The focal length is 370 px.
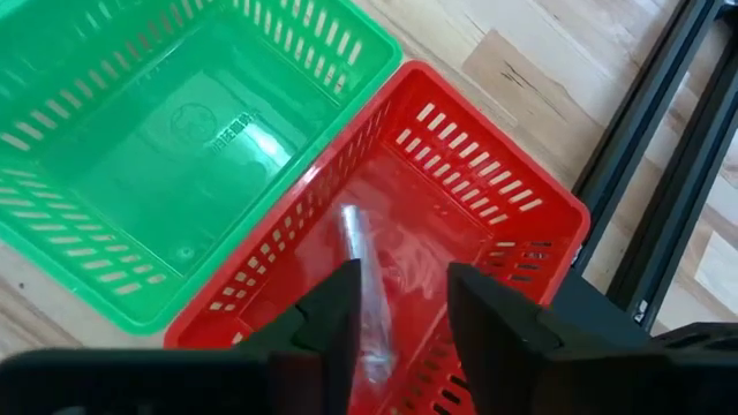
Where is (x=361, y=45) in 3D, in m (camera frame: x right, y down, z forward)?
(-0.003, -0.075, 0.171)

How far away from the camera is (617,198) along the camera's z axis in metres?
0.232

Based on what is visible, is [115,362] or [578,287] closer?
[115,362]

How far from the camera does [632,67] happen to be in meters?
0.280

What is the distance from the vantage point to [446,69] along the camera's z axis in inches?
9.34

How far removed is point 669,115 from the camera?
0.270 m

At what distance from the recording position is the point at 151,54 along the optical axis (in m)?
0.187

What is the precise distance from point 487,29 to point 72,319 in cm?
28.5

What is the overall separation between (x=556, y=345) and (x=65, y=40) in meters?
0.196

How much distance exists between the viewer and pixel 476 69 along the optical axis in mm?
243

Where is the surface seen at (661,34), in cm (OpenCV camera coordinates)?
(23.1, -13.9, 29.3)

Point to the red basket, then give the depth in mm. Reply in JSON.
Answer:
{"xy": [484, 219], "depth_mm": 213}

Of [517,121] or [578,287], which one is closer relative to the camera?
[578,287]

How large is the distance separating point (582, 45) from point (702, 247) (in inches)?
6.56

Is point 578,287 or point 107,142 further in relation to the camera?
point 578,287

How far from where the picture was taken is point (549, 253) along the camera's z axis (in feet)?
0.579

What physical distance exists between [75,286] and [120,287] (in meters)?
0.015

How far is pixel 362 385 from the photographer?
0.183 metres
